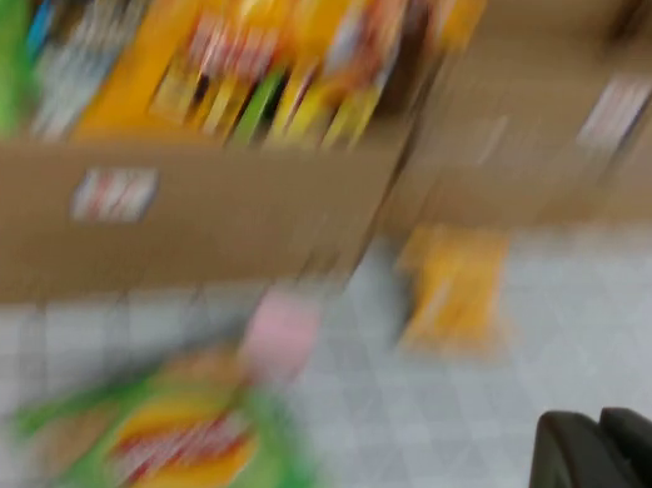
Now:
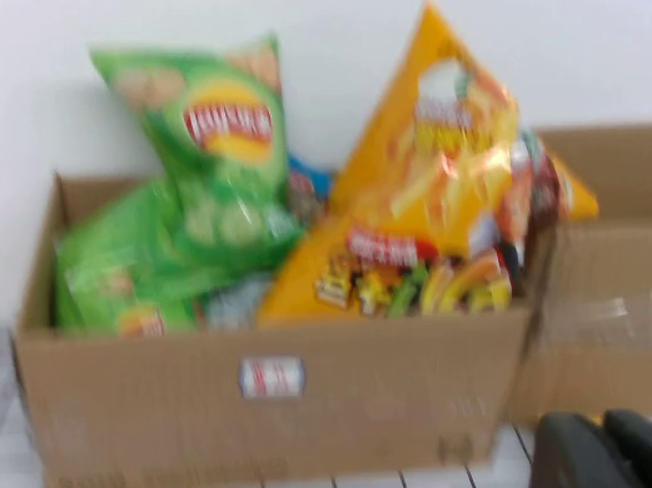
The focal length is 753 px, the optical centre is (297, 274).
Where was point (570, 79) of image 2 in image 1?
out of view
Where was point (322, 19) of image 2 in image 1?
out of view
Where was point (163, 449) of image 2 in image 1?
out of view
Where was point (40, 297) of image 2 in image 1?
out of view
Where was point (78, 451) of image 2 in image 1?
out of view
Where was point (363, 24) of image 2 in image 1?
out of view
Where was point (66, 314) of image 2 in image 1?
out of view
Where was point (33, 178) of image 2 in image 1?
out of view
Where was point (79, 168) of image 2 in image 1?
out of view
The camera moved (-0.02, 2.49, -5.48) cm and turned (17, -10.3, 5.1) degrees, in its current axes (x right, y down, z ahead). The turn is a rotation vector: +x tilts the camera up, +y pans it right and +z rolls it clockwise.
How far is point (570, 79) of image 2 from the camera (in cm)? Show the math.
In image 1: out of view, so can't triangulate
Estimated depth ≈ 65.6 cm
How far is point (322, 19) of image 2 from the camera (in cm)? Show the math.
In image 1: out of view, so can't triangulate
Estimated depth ≈ 60.7 cm
